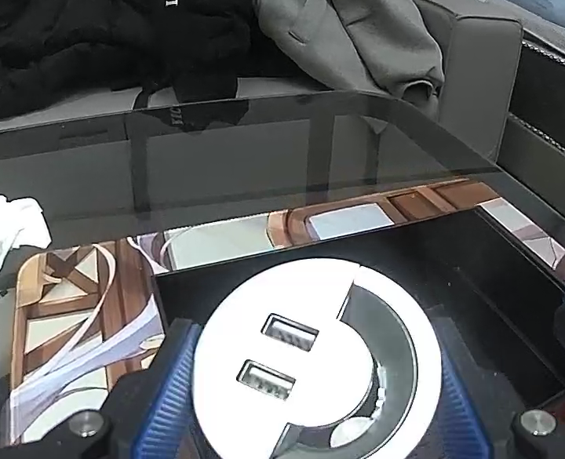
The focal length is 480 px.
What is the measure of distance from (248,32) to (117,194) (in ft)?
1.665

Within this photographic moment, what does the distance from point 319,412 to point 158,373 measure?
3.5 cm

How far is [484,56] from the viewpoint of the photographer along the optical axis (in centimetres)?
85.8

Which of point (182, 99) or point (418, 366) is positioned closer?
point (418, 366)

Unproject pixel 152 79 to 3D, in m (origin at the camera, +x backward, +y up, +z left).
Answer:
(-0.799, 0.261, 0.232)

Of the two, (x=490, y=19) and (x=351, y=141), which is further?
(x=490, y=19)

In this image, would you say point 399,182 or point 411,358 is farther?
point 399,182

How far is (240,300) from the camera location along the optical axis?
0.387 ft

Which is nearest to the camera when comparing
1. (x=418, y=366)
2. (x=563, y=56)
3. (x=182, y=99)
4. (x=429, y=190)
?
(x=418, y=366)

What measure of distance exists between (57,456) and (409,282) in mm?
221

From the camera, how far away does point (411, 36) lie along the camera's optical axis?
2.773 feet

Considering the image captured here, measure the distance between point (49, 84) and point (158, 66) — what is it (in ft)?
0.635

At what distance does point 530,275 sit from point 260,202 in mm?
227

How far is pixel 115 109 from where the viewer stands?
0.742 metres

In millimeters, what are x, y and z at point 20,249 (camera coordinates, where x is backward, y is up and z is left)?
(-321, -17, 195)

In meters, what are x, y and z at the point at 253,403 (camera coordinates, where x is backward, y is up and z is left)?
(-0.103, -0.039, 0.007)

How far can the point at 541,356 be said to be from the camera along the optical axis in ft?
0.696

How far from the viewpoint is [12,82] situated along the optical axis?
27.33 inches

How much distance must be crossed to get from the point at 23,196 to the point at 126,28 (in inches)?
18.93

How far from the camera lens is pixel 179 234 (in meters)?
0.344

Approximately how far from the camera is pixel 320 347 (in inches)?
4.25

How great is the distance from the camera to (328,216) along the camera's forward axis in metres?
0.368

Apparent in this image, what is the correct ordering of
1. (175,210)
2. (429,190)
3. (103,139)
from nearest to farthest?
1. (175,210)
2. (429,190)
3. (103,139)
